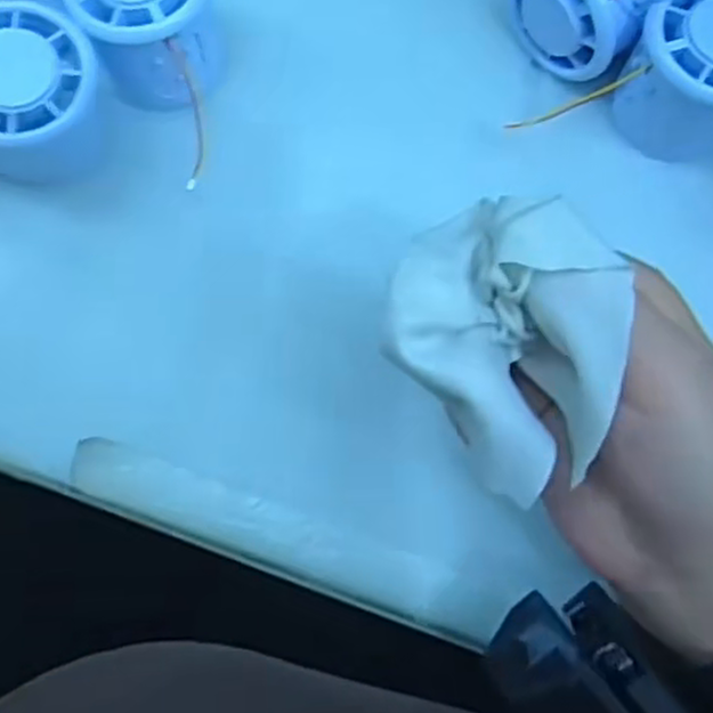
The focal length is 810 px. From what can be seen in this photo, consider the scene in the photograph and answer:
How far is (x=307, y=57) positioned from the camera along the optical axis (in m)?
0.349

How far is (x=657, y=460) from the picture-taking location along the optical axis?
0.640ft

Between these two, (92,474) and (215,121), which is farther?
(215,121)

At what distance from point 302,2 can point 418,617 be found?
0.262m

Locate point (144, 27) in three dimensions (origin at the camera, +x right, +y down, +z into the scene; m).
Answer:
(-0.078, -0.121, 0.283)

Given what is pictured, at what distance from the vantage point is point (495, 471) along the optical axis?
0.695ft

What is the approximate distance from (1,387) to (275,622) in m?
0.238

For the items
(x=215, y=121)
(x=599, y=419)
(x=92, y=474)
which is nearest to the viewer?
(x=599, y=419)

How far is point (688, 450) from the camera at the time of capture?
19.2cm

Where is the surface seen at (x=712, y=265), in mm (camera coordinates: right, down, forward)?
(149, -39, 338)

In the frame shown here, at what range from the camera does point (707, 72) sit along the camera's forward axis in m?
0.282

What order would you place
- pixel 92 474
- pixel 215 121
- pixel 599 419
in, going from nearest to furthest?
pixel 599 419
pixel 92 474
pixel 215 121

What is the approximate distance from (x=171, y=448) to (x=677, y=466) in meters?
0.181

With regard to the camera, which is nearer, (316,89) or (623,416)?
(623,416)

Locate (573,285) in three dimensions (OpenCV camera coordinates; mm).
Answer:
(52, -17, 194)

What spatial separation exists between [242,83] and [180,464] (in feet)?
0.540

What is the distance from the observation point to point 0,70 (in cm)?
27.4

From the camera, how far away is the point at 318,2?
1.157ft

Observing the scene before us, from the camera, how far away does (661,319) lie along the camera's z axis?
0.194 m

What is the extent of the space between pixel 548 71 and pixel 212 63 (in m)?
0.146

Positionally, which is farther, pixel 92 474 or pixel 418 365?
pixel 92 474

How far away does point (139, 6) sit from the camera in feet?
0.932
